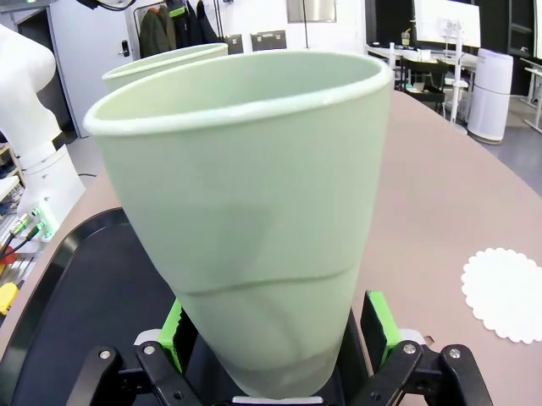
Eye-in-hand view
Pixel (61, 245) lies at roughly 26.0 cm from the camera.
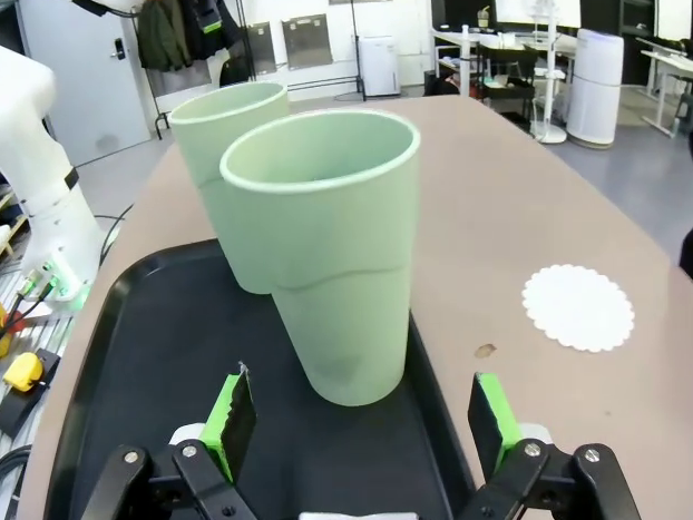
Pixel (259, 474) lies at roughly 20.9 cm from the camera.
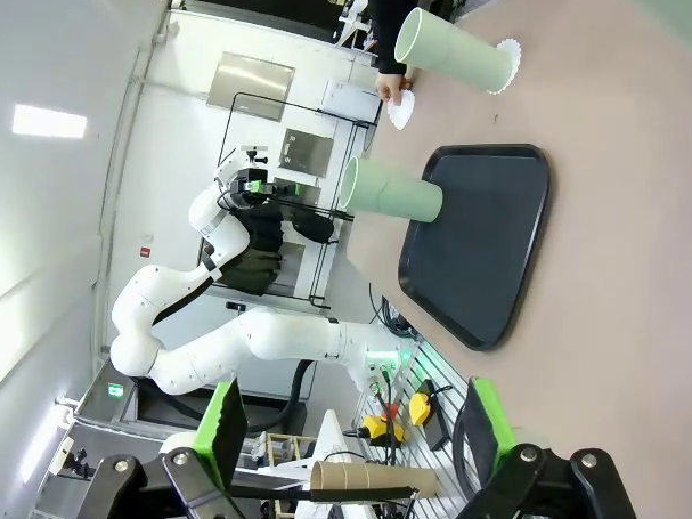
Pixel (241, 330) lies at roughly 89.4 cm from the camera.
